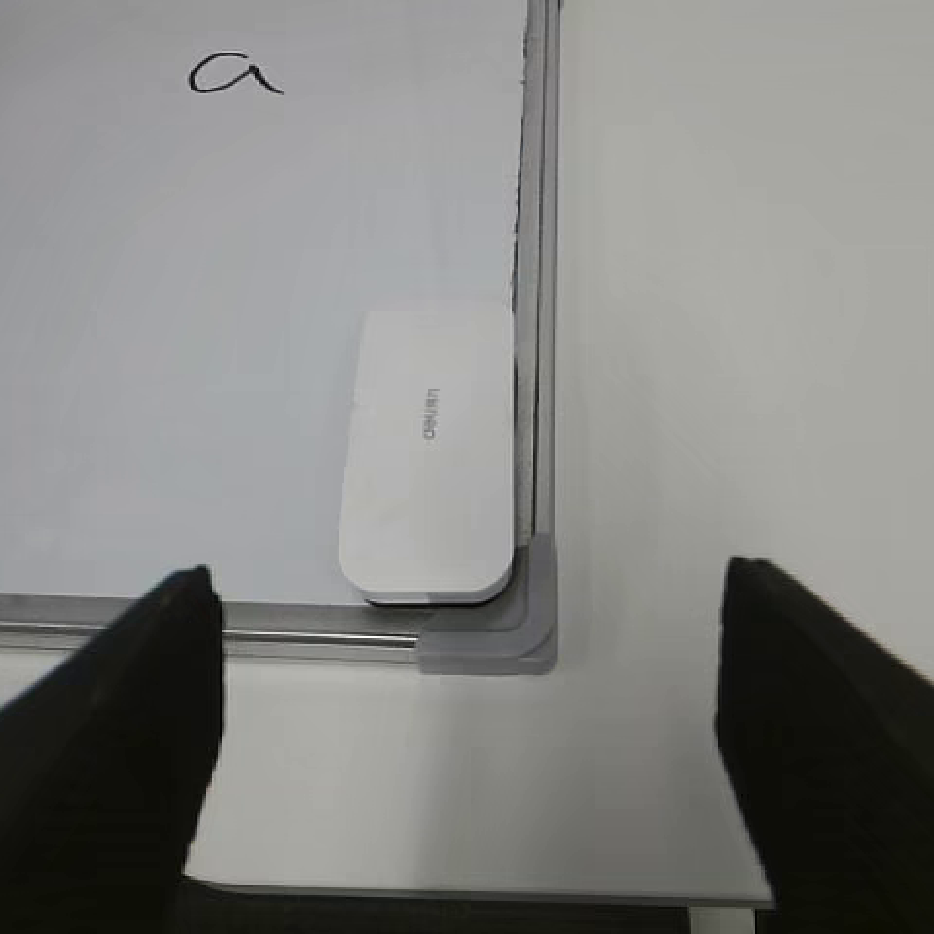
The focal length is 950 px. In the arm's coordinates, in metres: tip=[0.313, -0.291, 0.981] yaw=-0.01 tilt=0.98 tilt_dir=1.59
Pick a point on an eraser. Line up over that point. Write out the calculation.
Eraser: at (427, 454)
Going straight down, the gripper lands at: (479, 871)
Error right in the image ~ -0.017 m
Error up in the image ~ 0.136 m
Image right, in the arm's axes = (cos(yaw), sin(yaw)) = (cos(-0.01), sin(-0.01)) = (1.000, -0.010)
Image up, in the arm's axes = (-sin(yaw), cos(yaw)) = (0.010, 1.000)
Move = error right * image right + error up * image up = -0.017 * (1.000, -0.010) + 0.136 * (0.010, 1.000) = (-0.016, 0.136) m
Goal = tip + move = (0.313, -0.291) + (-0.016, 0.136) = (0.297, -0.155) m
Distance to move = sqrt((-0.016)**2 + 0.136**2) = 0.137 m
Already lined up (within 0.02 m)? 0.137 >= 0.02, so no
